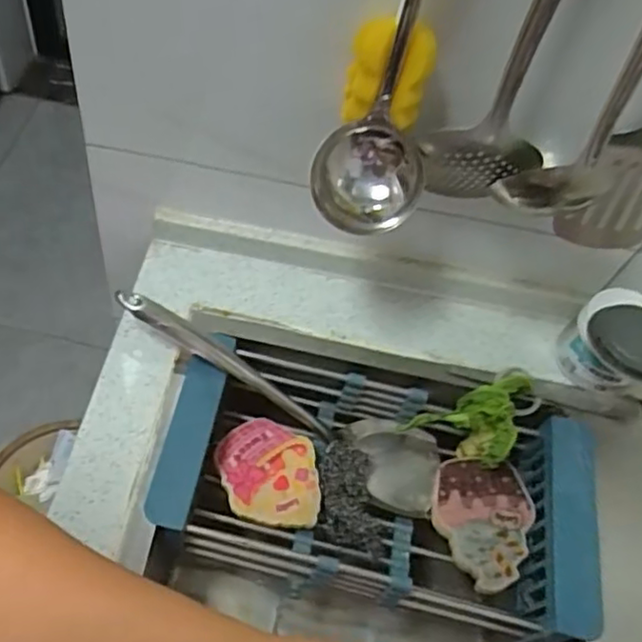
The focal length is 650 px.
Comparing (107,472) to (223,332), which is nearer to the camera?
(107,472)

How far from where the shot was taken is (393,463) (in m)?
0.69

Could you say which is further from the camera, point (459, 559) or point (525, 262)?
point (525, 262)

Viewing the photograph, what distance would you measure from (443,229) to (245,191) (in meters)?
0.20

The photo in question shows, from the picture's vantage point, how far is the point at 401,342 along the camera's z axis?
0.68m

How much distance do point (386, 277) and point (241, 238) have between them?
0.16m

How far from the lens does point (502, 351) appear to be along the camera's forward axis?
2.223 feet

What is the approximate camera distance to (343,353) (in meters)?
0.65

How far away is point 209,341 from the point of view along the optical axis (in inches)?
24.36

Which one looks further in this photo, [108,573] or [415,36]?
[415,36]

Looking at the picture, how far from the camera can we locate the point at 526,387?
0.65m

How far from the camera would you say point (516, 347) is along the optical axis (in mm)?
683

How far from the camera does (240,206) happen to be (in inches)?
25.63

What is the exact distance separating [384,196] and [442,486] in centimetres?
29.9

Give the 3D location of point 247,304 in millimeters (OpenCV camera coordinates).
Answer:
(-77, -17, 664)

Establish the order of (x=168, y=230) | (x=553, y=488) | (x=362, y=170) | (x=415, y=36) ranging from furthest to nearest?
(x=168, y=230) → (x=553, y=488) → (x=362, y=170) → (x=415, y=36)

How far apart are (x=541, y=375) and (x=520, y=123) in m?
0.28

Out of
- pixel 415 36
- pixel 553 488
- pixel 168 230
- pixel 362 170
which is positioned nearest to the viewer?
pixel 415 36

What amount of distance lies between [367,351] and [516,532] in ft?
0.70

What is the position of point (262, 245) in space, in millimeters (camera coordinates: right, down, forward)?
(-63, -79, 681)

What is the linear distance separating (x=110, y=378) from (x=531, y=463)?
1.401 ft

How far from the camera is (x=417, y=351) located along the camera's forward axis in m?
0.67

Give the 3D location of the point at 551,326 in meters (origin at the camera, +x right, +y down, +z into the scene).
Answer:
(0.233, 0.006, 0.709)
